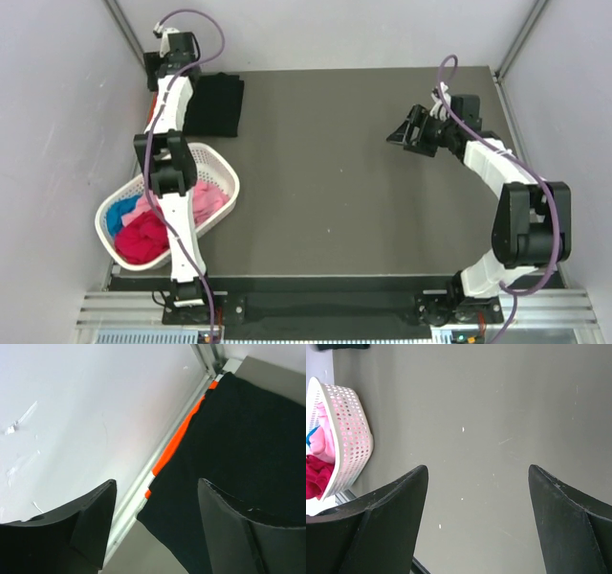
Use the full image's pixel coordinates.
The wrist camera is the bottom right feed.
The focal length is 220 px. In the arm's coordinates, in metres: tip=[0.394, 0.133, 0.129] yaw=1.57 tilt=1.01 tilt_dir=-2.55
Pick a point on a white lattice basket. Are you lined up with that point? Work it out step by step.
White lattice basket: pixel (350, 432)
Where the gripper would land if it went straight down: (550, 451)
Error right in the picture: about -0.433 m
Error up in the picture: about 0.003 m
Picture right, in the arm's axes = (cos(yaw), sin(yaw)) = (cos(1.57), sin(1.57)) = (0.001, 1.000)
Picture up, in the arm's axes = (-sin(yaw), cos(yaw)) = (-1.000, 0.001)
Move = error right * picture right + error up * picture up = -0.433 * (0.001, 1.000) + 0.003 * (-1.000, 0.001) = (-0.003, -0.433) m
New position = tip + move = (0.394, 0.133) + (-0.003, -0.433) = (0.391, -0.300) m
Distance to move = sqrt((-0.003)^2 + (-0.433)^2) = 0.433 m
Lined up (within 0.02 m)? 0.433 >= 0.02, so no
